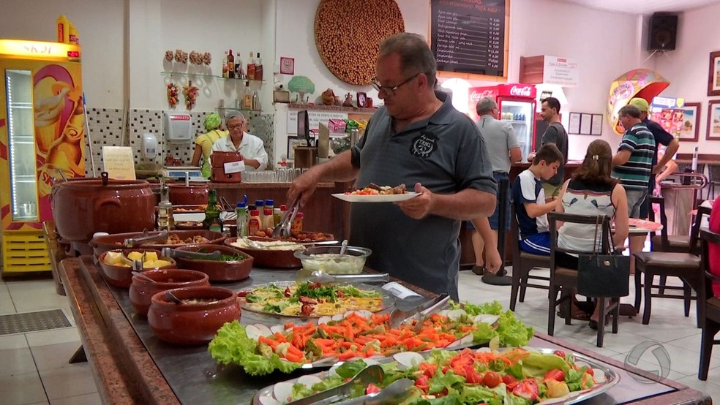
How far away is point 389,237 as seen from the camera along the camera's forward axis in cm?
228

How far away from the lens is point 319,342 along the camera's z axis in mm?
1209

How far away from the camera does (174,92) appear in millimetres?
7113

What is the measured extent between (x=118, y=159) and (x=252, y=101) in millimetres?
3854

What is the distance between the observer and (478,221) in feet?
8.21

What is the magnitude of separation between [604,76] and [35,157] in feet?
29.5

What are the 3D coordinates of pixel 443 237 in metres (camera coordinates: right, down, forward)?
(0.33, 0.14, 2.27)

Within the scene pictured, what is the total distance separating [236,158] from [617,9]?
852 cm

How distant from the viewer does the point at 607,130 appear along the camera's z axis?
10508 millimetres

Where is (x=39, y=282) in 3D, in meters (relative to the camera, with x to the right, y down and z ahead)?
(-3.11, 0.78, 5.67)

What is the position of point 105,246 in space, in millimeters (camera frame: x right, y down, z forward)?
(-847, 147, 1937)

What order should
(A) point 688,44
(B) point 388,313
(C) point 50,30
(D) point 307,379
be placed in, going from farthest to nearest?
1. (A) point 688,44
2. (C) point 50,30
3. (B) point 388,313
4. (D) point 307,379

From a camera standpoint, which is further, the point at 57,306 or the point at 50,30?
the point at 50,30

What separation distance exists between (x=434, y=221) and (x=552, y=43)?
839 centimetres

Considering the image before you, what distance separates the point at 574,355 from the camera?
117 centimetres

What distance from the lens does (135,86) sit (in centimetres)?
685

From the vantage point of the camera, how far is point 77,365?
3600 mm

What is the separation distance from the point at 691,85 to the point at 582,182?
7.69 meters

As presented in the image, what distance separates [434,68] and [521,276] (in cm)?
289

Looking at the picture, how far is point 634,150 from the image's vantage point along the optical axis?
5.98 metres

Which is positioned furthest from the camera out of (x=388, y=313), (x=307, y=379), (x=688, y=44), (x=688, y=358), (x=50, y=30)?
(x=688, y=44)

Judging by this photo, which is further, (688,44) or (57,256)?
(688,44)

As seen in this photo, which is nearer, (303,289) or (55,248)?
(303,289)
